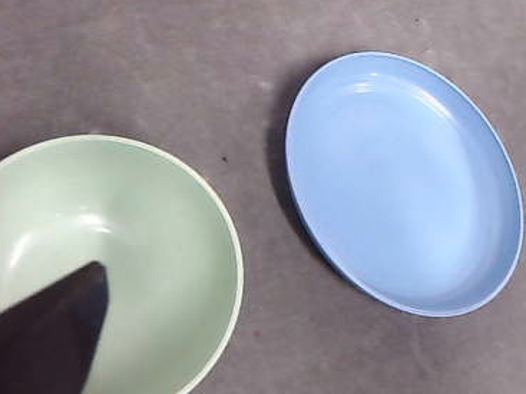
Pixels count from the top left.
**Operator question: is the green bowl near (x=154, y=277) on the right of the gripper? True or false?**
False

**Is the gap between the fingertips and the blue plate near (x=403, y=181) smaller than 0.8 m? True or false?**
True

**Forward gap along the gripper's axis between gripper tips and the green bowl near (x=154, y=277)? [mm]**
204

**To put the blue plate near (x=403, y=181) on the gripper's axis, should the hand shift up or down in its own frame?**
down

